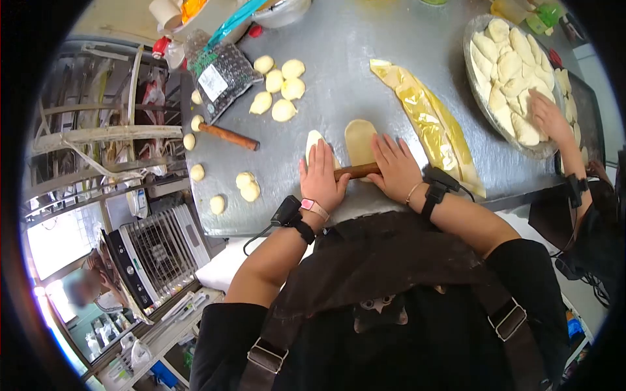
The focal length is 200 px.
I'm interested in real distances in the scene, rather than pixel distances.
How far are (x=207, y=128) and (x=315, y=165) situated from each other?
1.249ft

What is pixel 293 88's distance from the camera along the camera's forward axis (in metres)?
0.442

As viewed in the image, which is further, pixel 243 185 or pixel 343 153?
pixel 243 185

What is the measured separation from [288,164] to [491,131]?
1.772 feet

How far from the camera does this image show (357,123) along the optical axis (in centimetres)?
43.4

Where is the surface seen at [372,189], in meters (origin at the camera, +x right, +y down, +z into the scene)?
(0.111, -0.014, 0.479)

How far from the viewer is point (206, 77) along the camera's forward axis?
1.322ft

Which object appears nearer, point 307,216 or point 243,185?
point 307,216

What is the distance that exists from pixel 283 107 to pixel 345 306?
1.499 feet

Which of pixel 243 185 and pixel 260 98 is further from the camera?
pixel 243 185

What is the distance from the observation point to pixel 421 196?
0.365m

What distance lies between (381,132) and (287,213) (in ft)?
0.907

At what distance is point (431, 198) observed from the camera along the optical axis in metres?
0.348

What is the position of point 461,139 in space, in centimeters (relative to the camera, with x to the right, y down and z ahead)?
(30.2, -12.7, 36.7)

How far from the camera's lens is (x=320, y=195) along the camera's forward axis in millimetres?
438

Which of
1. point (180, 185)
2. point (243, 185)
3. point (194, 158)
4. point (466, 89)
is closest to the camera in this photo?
point (466, 89)

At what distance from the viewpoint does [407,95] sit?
1.240 ft

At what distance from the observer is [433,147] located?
0.391 metres

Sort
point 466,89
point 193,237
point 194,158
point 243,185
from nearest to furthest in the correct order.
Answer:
point 466,89 < point 243,185 < point 194,158 < point 193,237

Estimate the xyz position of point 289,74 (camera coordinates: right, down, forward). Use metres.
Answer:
(-0.095, -0.305, 0.436)

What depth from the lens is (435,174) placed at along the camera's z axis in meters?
0.419

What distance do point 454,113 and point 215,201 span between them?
0.724m

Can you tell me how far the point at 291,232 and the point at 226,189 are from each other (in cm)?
31.0
